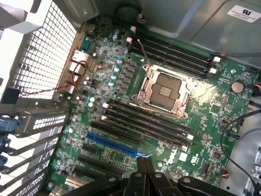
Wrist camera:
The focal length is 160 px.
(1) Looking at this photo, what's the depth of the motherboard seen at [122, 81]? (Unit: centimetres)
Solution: 28.1
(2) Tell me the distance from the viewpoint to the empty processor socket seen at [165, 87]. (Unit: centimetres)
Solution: 27.9
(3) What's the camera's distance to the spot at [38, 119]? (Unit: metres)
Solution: 0.189
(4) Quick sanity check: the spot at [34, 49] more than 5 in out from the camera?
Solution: yep
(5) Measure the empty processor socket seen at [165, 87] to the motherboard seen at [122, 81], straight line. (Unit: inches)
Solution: 3.0
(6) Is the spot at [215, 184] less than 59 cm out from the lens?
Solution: yep
